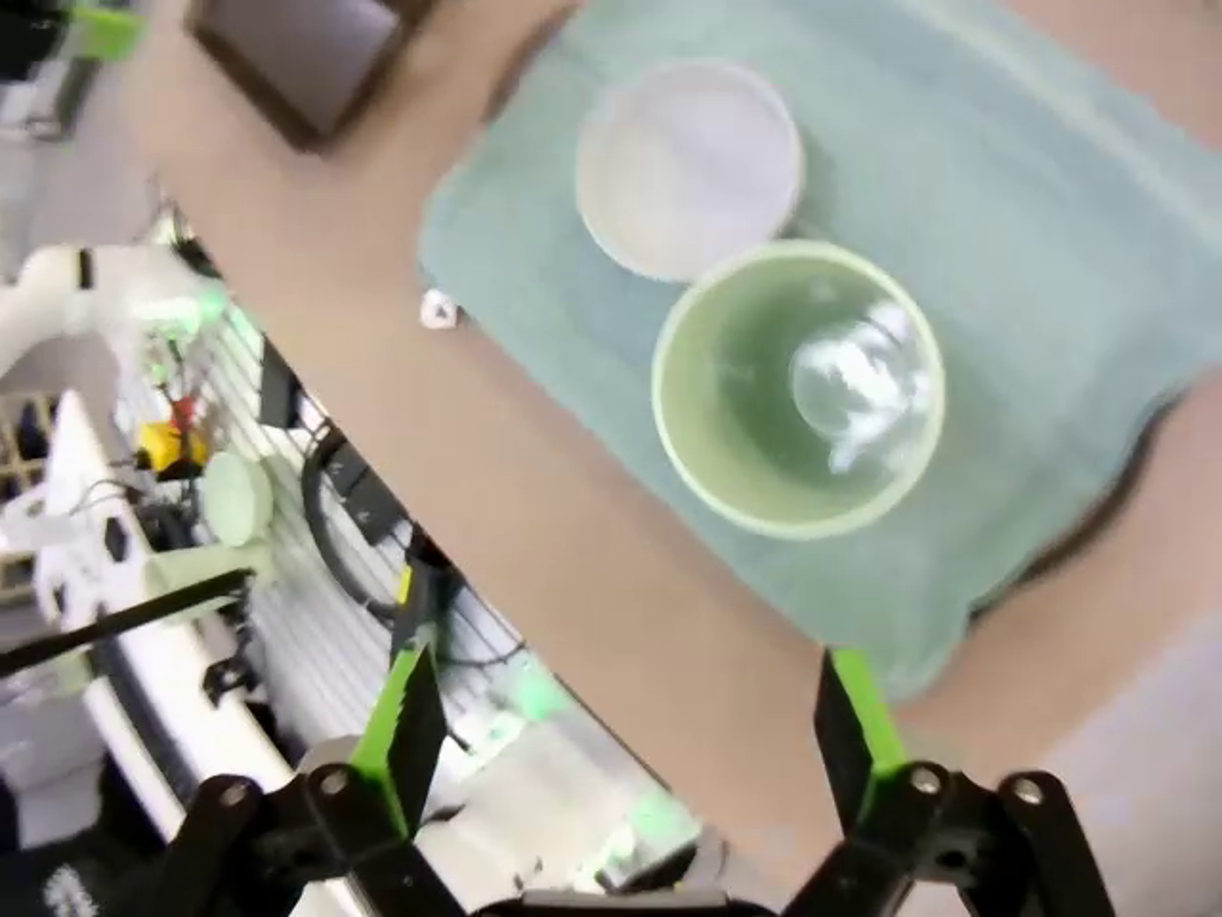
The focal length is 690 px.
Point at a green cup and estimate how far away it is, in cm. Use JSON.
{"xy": [799, 381], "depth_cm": 34.9}
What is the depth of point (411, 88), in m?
0.442
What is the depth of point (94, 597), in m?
0.957
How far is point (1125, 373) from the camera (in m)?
0.269
